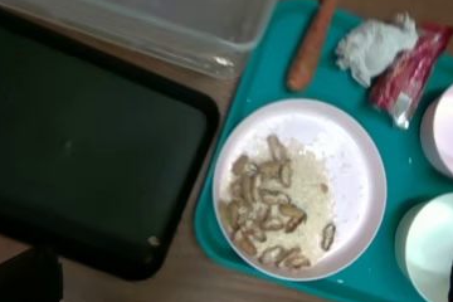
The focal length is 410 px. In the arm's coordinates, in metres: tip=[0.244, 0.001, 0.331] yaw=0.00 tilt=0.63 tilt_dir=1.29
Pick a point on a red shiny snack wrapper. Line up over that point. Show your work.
Red shiny snack wrapper: at (398, 89)
Spot straight below the gripper: (190, 202)
Gap right in the picture ≈ 0.222 m
Gap up in the picture ≈ 0.125 m
Picture right, in the arm's axes = (cos(yaw), sin(yaw)) = (cos(0.00), sin(0.00)) = (1.000, 0.000)
Picture up, in the arm's axes = (-sin(yaw), cos(yaw)) = (0.000, 1.000)
Move = gap right · picture right + gap up · picture up = 0.222 · (1.000, 0.000) + 0.125 · (0.000, 1.000) = (0.222, 0.125) m
New position = tip + move = (0.244, 0.001) + (0.222, 0.125) = (0.466, 0.126) m
Distance to move = √(0.222² + 0.125²) = 0.255 m
Lined up before the move (within 0.02 m)? 0.255 ≥ 0.02, so no
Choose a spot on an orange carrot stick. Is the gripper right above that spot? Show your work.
Orange carrot stick: at (305, 63)
Spot straight below the gripper: (190, 202)
Gap right in the picture ≈ 0.114 m
Gap up in the picture ≈ 0.147 m
Picture right, in the arm's axes = (cos(yaw), sin(yaw)) = (cos(0.00), sin(0.00)) = (1.000, 0.000)
Picture up, in the arm's axes = (-sin(yaw), cos(yaw)) = (0.000, 1.000)
Move = gap right · picture right + gap up · picture up = 0.114 · (1.000, 0.000) + 0.147 · (0.000, 1.000) = (0.114, 0.147) m
New position = tip + move = (0.244, 0.001) + (0.114, 0.147) = (0.358, 0.148) m
Distance to move = √(0.114² + 0.147²) = 0.186 m
Lined up (within 0.02 m)? 0.186 ≥ 0.02, so no
